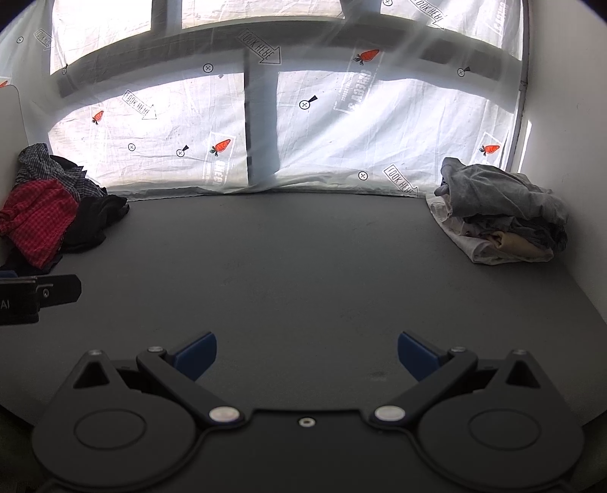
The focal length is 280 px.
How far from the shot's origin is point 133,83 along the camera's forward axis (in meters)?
0.595

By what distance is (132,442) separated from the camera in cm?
4.0

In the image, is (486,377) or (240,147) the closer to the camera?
(486,377)

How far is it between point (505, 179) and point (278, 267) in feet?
1.848

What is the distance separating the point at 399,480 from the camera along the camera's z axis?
3.7 cm

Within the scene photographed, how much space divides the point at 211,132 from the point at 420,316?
28.40 inches

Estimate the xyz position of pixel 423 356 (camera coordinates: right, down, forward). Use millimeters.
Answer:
(45, 37, 101)

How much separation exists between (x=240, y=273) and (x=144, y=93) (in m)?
0.647

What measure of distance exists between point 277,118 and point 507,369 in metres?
0.780

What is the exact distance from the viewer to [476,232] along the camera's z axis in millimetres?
566

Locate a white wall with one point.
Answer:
[569,113]

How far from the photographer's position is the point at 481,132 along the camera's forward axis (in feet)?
2.287

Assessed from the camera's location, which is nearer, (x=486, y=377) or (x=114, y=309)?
(x=486, y=377)

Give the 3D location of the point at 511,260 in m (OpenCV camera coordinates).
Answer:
(0.481, -0.006, 0.553)

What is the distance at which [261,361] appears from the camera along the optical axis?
0.360 m

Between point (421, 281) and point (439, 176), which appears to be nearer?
point (421, 281)

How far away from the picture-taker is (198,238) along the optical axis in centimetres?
60.9

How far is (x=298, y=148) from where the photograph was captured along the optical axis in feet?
2.484
